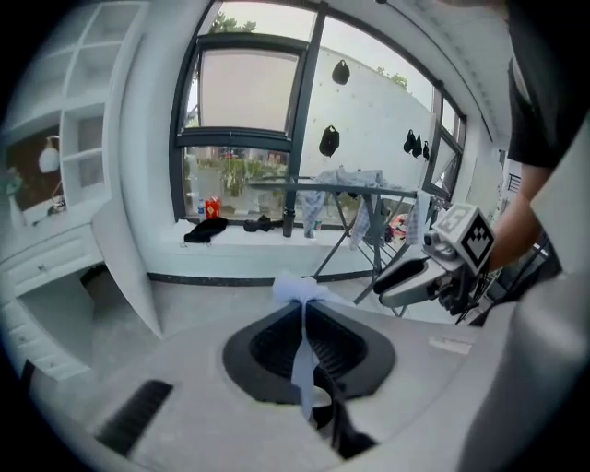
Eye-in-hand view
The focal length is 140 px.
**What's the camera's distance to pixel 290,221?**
101.9 cm

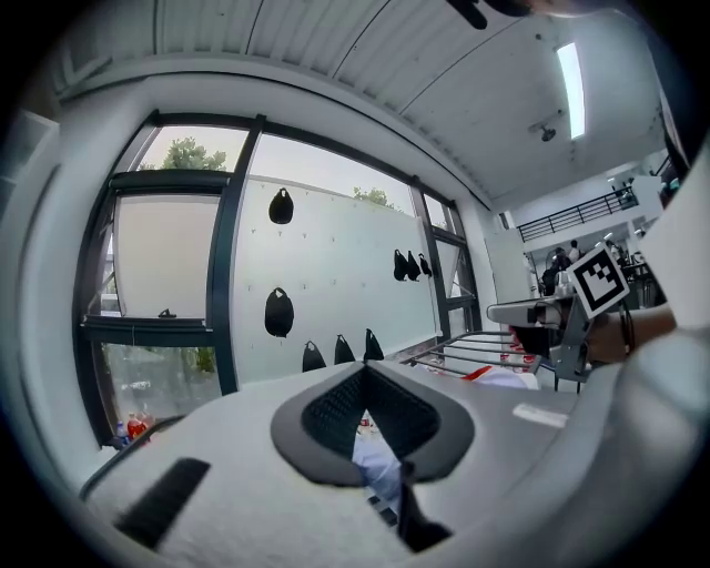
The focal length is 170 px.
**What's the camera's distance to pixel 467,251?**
205.1 cm

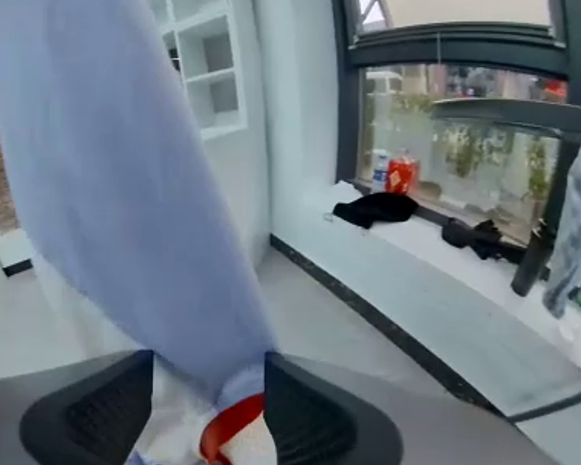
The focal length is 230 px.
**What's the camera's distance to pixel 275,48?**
90.0 cm

